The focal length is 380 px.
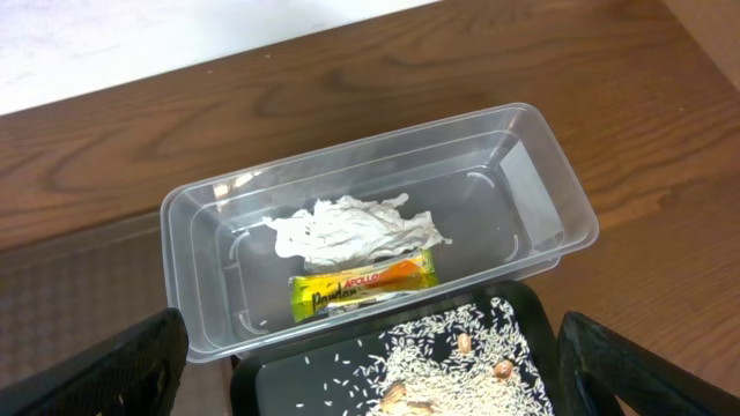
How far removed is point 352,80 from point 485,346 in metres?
0.332

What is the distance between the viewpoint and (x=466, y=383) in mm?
338

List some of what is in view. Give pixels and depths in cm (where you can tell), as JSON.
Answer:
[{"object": "snack wrapper", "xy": [364, 283], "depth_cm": 34.4}, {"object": "clear tub", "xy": [544, 173]}]

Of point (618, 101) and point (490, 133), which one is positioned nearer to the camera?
point (490, 133)

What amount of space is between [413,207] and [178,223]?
0.717ft

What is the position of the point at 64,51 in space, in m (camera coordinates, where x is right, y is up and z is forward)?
(-0.320, 0.164, 0.393)

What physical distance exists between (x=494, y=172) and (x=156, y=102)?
0.398 meters

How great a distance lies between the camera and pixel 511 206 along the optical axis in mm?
390

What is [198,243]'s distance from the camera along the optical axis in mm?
312

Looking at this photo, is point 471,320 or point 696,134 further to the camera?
point 696,134

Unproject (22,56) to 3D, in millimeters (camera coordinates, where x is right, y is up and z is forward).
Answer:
(-353, 155, 382)

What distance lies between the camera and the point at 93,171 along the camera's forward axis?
0.410 m

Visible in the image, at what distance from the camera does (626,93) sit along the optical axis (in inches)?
18.25

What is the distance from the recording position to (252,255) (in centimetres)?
37.2

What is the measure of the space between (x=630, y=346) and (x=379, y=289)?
0.934 feet

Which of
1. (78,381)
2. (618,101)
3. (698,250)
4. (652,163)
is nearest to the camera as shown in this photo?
(78,381)

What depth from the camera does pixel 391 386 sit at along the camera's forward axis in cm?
33.7

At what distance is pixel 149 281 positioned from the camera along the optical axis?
14.43 inches
